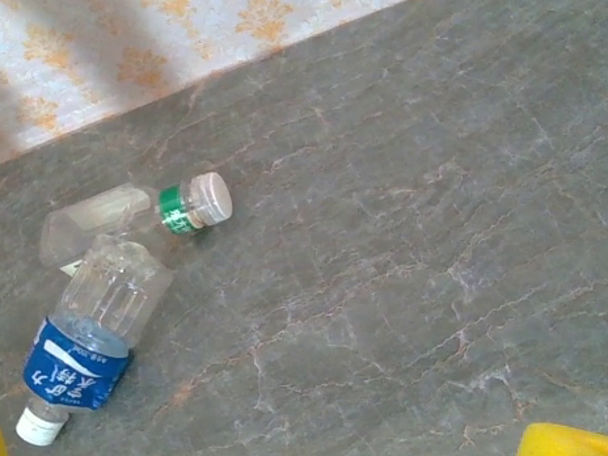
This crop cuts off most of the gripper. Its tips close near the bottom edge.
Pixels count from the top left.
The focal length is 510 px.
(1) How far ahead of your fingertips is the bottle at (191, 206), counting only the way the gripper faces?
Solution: roughly 0.309 m
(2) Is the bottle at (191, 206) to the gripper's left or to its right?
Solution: left
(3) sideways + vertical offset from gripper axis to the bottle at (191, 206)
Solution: 0.053 m left, then 0.069 m down
